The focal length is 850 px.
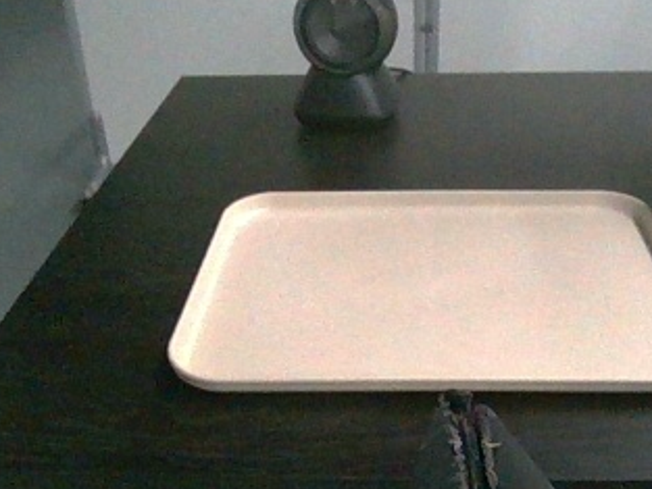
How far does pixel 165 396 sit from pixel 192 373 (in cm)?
2.0

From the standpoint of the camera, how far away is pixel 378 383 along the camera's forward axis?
434mm

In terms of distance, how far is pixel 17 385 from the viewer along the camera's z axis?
464 millimetres

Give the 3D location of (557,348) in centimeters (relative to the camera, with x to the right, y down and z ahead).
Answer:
(12.9, 5.8, 45.8)

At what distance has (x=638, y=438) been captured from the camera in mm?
394

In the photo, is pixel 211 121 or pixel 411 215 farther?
pixel 211 121

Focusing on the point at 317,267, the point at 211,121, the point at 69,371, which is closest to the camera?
the point at 69,371

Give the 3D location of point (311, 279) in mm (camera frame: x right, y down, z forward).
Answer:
(-9, 23, 543)

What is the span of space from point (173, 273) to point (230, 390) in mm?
143

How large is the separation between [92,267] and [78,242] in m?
0.04

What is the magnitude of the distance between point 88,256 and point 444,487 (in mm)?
537

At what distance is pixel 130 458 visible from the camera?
409mm

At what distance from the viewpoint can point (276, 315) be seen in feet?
1.68

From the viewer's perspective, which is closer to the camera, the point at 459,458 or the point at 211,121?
the point at 459,458

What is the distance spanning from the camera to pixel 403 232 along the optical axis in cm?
59.2

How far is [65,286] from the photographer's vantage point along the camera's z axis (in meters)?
0.56

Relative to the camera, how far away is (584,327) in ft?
1.55
